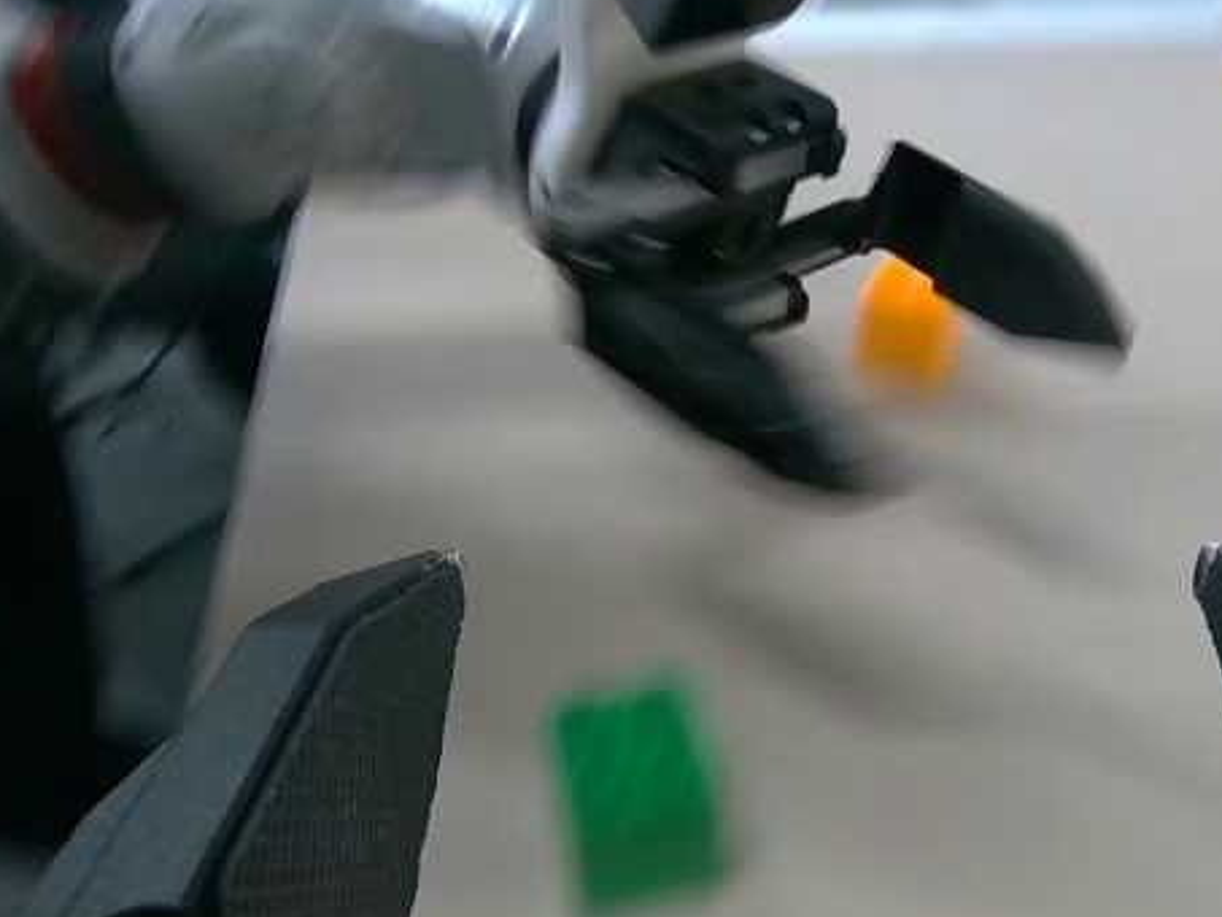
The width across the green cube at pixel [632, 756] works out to 1.1 inches.
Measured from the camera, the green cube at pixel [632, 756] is 7.6 inches away.
